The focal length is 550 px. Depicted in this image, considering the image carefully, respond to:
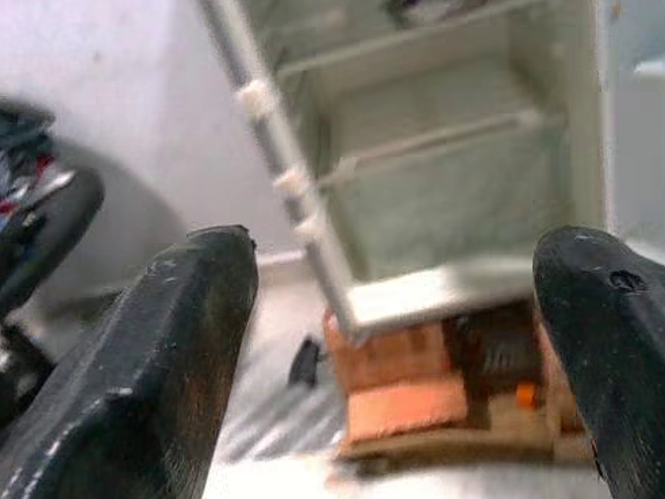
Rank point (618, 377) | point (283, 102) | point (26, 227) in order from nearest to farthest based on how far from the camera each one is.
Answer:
point (618, 377) < point (283, 102) < point (26, 227)

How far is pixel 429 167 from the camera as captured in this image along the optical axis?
840 mm

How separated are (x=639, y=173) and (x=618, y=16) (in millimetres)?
182

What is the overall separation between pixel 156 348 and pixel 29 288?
1.066 m

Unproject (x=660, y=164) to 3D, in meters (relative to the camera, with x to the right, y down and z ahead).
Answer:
(0.363, -0.094, 0.587)

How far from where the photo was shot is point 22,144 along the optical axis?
1108 millimetres

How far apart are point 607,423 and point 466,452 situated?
904mm

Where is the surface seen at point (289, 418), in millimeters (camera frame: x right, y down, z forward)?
(-82, 330, 1110)

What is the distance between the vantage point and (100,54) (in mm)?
1120

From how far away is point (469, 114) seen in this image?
0.834 meters

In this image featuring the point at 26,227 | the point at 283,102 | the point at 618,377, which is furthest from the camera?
the point at 26,227

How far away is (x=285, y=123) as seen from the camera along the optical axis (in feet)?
2.248

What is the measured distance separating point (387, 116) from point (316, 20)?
19.8 centimetres

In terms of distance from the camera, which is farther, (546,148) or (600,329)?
(546,148)

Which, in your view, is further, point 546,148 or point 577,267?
point 546,148

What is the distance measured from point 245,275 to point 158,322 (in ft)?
0.090

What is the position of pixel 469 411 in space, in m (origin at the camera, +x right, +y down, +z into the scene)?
(0.238, 0.280, 0.961)

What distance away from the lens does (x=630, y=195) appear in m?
0.616

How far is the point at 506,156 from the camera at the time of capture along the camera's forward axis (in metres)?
0.826

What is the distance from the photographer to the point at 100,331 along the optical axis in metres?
0.068

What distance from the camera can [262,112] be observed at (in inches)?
25.87

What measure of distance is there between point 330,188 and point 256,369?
55.1cm
